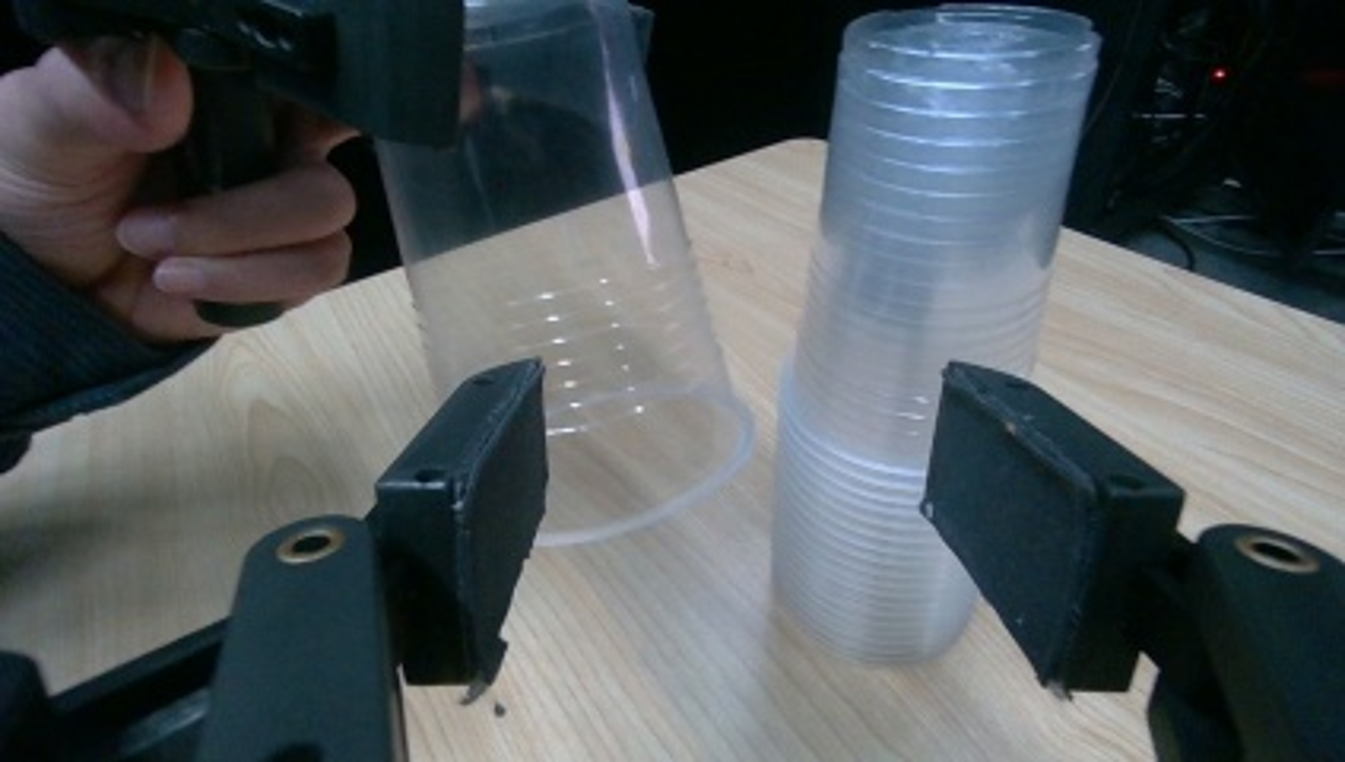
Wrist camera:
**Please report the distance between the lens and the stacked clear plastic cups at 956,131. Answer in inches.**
~5.2 in

